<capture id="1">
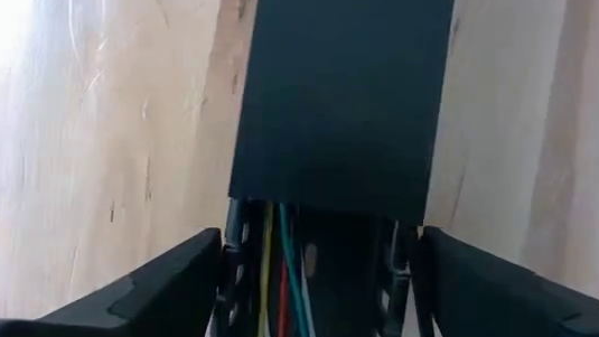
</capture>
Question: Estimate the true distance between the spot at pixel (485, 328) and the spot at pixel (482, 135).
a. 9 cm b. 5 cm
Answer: a

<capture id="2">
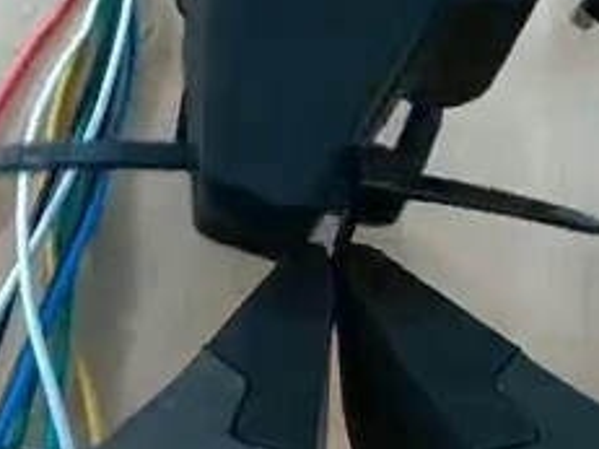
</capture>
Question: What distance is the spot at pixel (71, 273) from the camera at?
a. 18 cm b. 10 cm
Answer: a

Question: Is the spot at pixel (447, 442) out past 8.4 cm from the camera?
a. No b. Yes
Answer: a

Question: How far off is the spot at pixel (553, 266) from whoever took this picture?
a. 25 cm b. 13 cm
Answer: a

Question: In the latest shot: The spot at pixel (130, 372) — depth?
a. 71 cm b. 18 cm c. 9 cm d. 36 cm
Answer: b

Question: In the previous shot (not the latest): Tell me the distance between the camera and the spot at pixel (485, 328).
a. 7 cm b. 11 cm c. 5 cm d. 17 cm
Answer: a

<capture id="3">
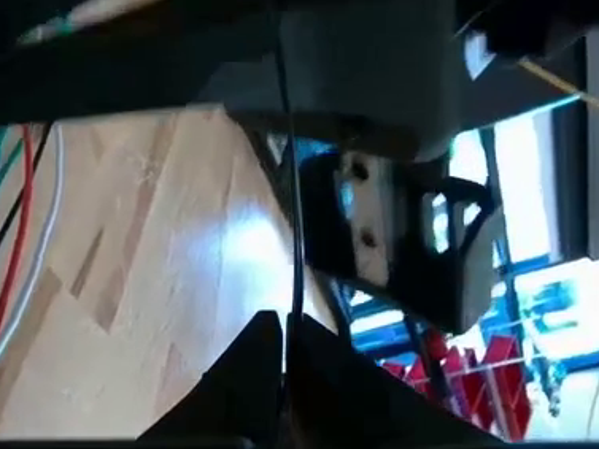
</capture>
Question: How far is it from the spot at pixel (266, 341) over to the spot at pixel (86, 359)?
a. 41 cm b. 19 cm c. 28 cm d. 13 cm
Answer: d

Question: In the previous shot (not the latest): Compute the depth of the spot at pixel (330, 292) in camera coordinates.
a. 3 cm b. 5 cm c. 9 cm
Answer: c

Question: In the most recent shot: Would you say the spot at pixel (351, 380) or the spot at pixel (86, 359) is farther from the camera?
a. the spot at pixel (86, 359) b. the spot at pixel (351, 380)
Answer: a

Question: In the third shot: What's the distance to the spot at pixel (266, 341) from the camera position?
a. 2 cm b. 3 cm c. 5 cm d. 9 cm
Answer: d

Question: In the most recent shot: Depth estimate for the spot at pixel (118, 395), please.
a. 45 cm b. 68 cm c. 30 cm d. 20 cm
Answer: d

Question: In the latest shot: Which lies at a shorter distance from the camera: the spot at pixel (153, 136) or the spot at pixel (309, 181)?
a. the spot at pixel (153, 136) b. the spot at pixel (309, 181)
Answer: b

